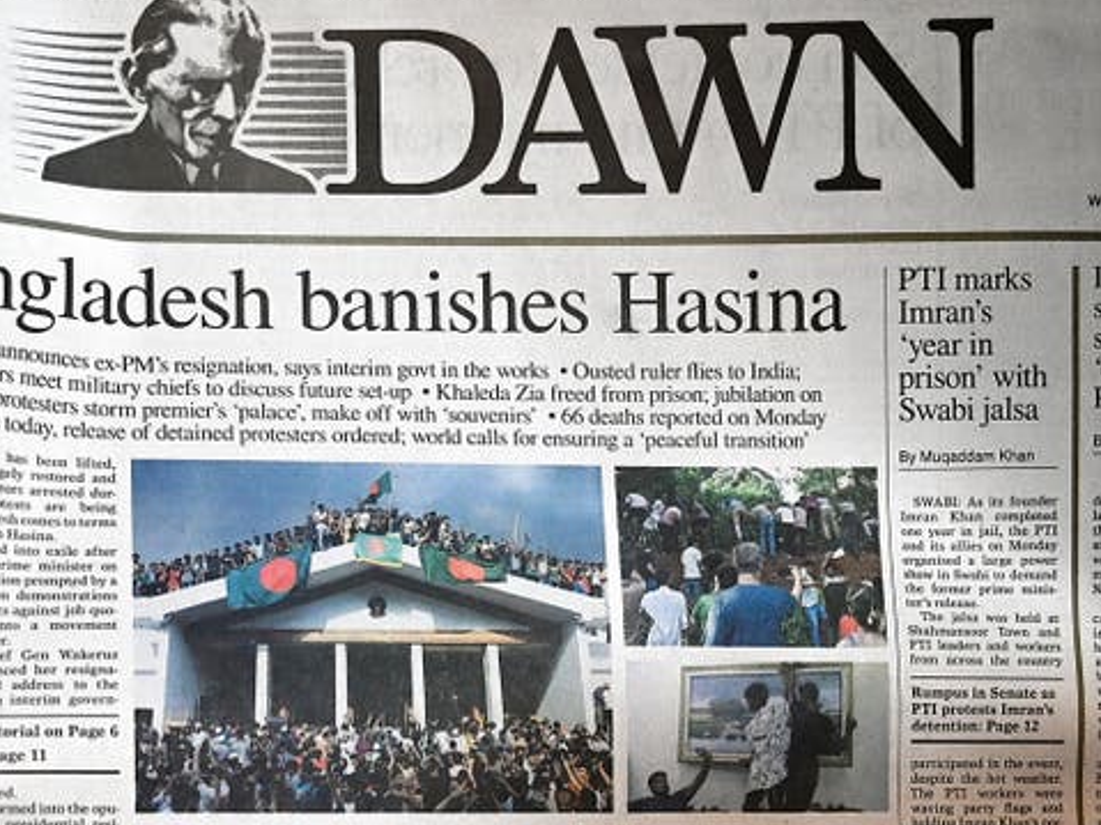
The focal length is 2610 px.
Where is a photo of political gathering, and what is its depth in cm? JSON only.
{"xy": [368, 640], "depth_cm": 62.6}
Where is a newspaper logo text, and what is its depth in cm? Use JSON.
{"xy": [658, 102], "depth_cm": 62.9}
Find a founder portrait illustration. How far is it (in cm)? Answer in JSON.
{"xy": [185, 104], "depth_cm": 62.8}
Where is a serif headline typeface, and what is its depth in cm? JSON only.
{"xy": [352, 302], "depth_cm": 62.7}
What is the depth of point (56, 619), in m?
0.621
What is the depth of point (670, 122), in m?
0.628
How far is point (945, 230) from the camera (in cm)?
62.7
